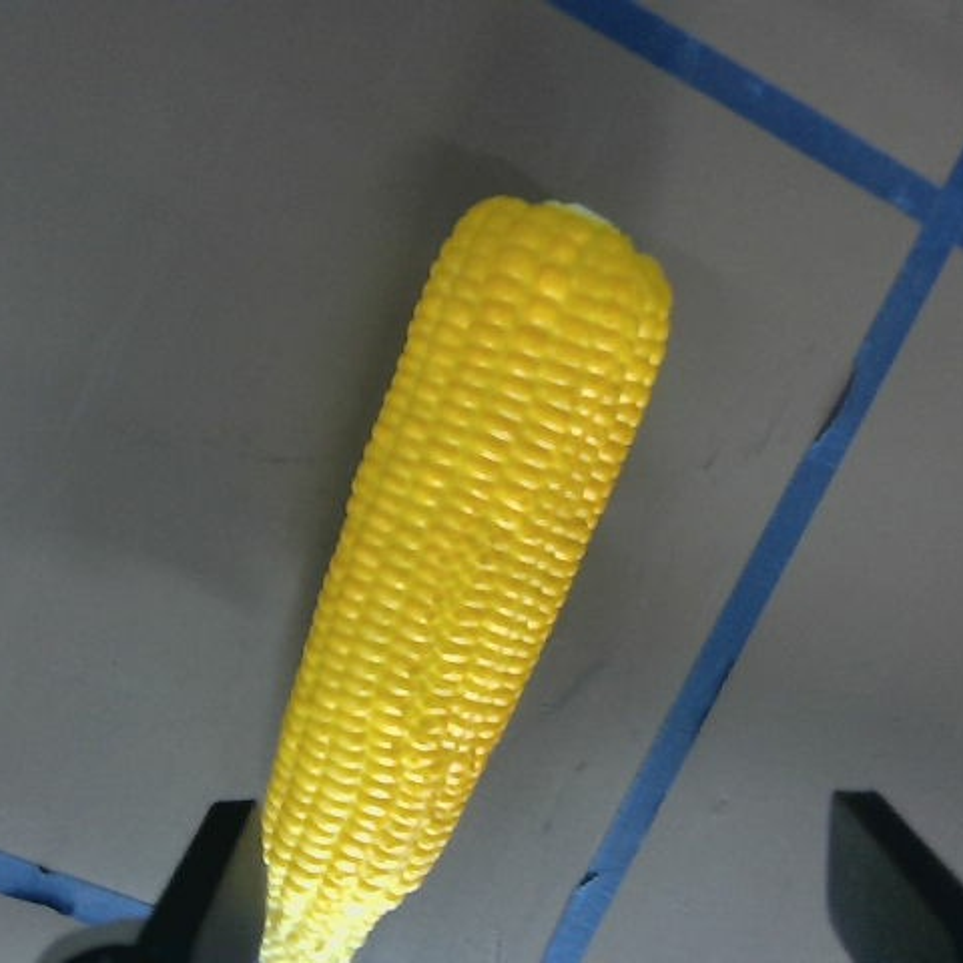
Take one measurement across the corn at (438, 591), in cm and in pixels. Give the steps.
Actual span ≈ 4.7 cm
Edges: (336, 554), (549, 631)
Span in the image = √((549 − 336)² + (631 − 554)²) = 226 px
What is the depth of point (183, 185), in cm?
20.1
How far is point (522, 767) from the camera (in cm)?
23.4
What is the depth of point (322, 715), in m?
0.187
